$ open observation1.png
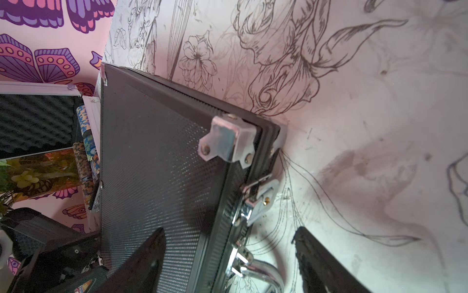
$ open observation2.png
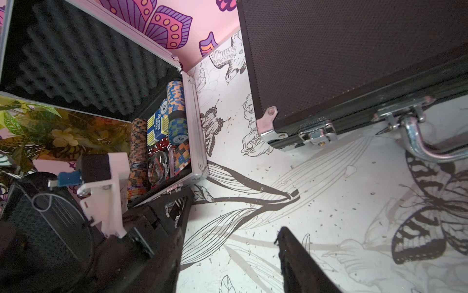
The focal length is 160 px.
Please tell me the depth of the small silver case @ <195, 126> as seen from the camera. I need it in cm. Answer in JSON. {"answer_cm": 28.1}
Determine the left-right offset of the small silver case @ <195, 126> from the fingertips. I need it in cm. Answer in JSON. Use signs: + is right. {"right_cm": -6.2}
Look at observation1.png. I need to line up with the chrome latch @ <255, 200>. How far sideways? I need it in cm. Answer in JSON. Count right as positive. {"right_cm": 1.4}
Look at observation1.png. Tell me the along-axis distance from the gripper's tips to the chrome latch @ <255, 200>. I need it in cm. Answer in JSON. {"answer_cm": 1.0}
